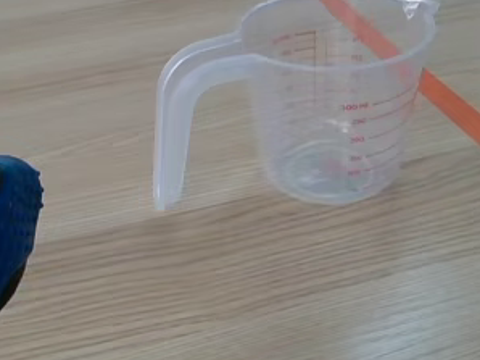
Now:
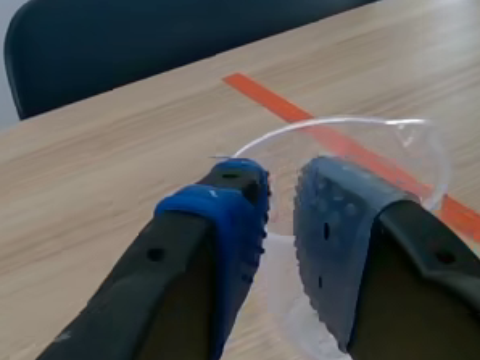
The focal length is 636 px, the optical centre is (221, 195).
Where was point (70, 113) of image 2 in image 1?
out of view
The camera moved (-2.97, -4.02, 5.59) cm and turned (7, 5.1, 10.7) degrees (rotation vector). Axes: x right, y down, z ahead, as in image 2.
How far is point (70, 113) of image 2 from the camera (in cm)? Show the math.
Match in image 1: out of view, so can't triangulate
Estimated depth ≈ 59.1 cm
